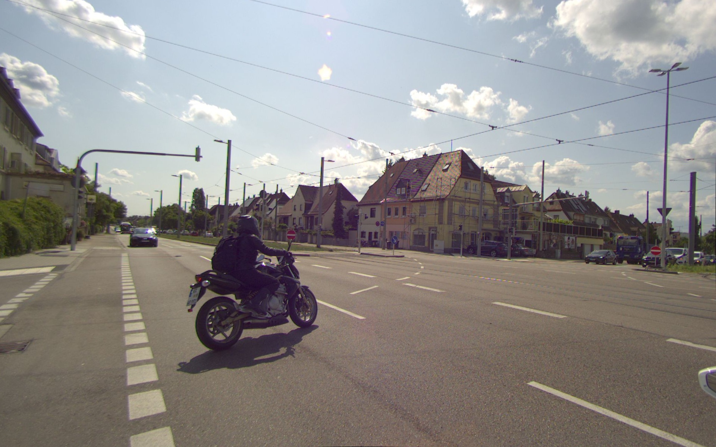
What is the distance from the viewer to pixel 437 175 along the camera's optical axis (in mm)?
42718

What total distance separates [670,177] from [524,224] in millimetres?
25627

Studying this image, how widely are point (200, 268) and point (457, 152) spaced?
46193 mm

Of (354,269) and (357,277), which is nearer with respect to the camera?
(357,277)

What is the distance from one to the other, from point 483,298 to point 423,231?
3772 cm

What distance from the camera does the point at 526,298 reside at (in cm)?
831

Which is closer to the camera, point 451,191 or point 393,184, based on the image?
point 451,191

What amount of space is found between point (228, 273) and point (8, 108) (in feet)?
120

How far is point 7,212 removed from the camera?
50.5ft

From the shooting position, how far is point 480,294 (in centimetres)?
840

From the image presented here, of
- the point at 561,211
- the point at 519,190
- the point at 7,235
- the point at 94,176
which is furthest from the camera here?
the point at 561,211

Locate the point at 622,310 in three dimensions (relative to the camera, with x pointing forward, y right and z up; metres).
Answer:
(7.70, 5.50, -1.69)

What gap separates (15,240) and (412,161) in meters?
45.8

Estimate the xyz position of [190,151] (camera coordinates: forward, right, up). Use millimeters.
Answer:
(22177, -10285, 4327)

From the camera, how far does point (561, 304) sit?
26.0 ft

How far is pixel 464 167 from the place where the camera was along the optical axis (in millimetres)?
45430

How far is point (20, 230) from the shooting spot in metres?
15.2

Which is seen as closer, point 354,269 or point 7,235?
point 354,269

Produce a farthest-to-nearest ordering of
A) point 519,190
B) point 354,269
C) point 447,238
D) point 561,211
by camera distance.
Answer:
point 561,211, point 519,190, point 447,238, point 354,269

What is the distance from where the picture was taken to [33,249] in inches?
631

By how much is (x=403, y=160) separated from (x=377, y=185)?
5.37 m

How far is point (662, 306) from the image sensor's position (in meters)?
8.44

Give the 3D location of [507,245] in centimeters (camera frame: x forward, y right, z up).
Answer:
(3688, 1473, -186)
